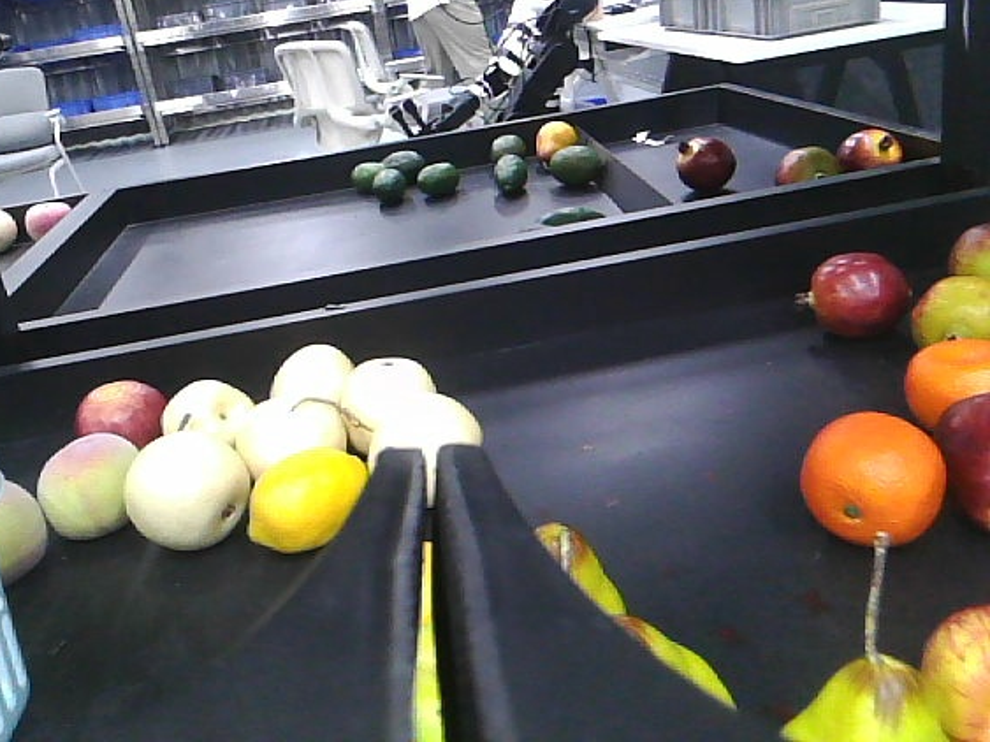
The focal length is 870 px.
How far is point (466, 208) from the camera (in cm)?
138.3
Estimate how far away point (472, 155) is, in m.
1.635
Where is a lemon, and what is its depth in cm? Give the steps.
Position in the image: (306, 498)
Edges: (276, 551), (328, 447)
Apparent size = sqrt((328 - 276)**2 + (551 - 447)**2) = 116 px
Real size ~ 7.8 cm
Depth = focal length * real size / apparent size = 870 * 7.8 / 116 = 58.5 cm
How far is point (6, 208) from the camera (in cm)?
161.0
